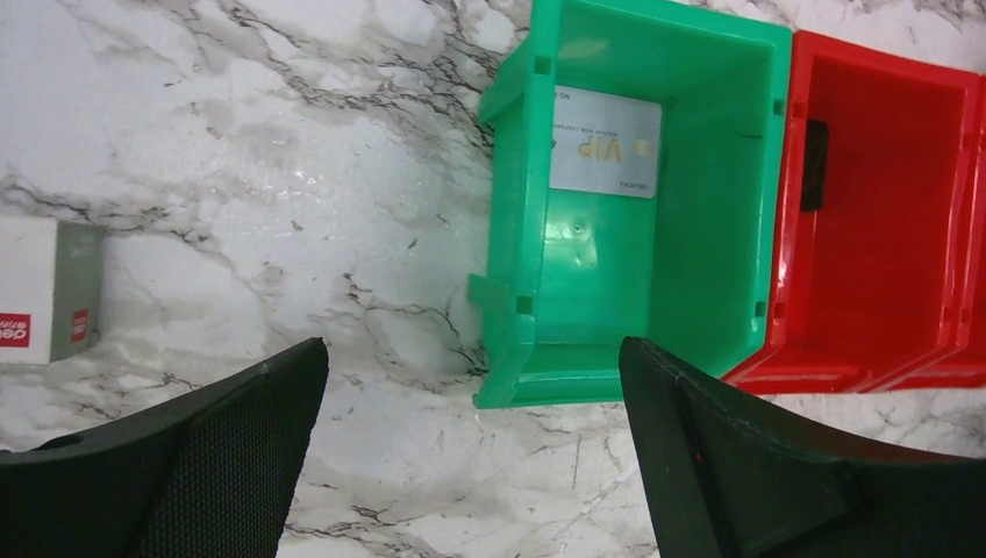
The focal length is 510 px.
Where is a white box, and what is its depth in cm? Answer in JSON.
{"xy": [49, 247], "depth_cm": 18.3}
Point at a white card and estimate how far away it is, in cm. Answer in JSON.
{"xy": [607, 124], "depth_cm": 28.0}
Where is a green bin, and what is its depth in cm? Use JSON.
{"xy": [614, 266], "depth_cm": 28.8}
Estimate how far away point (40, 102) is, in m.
0.206
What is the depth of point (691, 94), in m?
0.265
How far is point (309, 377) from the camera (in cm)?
13.3
